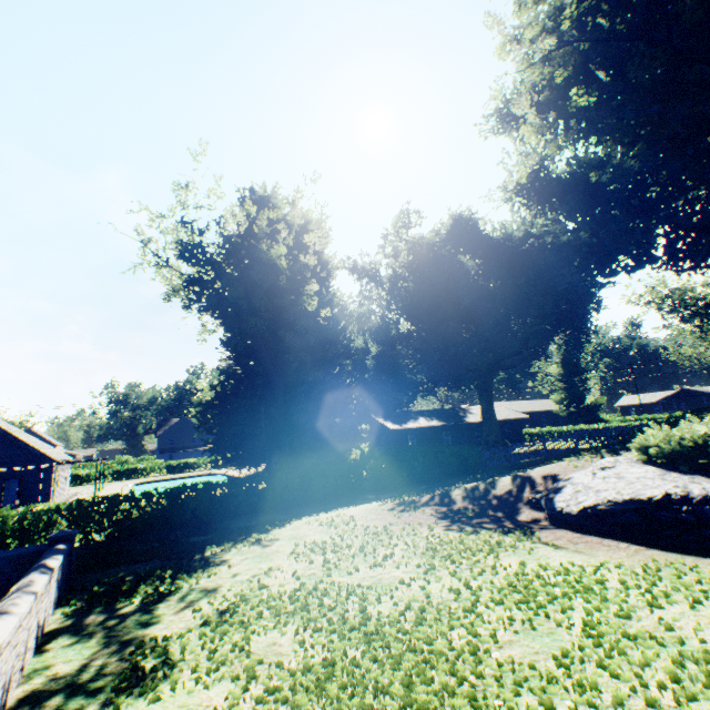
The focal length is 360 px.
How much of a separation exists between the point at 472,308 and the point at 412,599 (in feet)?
114

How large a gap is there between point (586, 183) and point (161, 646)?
1188 inches

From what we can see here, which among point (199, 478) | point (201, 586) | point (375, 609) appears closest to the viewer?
point (375, 609)

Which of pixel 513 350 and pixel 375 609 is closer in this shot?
pixel 375 609

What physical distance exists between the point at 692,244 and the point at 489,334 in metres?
19.0

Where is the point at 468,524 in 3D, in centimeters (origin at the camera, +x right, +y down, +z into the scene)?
(296, 441, 925)

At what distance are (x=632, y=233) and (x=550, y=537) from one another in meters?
21.0

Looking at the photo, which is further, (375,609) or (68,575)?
(68,575)

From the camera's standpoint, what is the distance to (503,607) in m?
5.00

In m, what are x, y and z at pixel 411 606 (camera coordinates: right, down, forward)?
(0.81, 3.62, 5.11)

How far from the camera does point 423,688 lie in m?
3.53

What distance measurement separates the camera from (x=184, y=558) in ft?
26.5

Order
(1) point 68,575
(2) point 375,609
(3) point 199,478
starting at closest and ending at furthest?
(2) point 375,609
(1) point 68,575
(3) point 199,478

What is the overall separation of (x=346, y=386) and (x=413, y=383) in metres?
14.1

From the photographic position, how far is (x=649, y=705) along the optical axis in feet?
10.2

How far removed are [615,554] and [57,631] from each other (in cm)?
931

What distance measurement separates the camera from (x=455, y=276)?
37.9 metres

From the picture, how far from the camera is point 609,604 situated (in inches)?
190

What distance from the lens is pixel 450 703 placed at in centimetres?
330

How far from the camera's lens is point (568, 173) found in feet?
85.0

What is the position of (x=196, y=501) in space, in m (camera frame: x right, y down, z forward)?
(-7.20, 6.70, 16.17)

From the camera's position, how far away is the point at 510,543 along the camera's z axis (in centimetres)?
756
